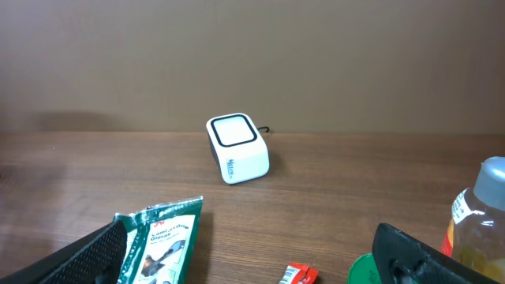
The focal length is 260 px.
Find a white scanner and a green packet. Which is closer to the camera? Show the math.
White scanner: pixel (236, 150), depth ≈ 44.3 cm
Green packet: pixel (158, 236), depth ≈ 32.1 cm
Comparison: 32.1 < 44.3
Closer to the camera: green packet
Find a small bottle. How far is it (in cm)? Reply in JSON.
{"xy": [477, 213], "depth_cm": 18.2}
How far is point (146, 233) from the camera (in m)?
0.33
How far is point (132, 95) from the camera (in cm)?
67.8
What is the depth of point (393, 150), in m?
0.52
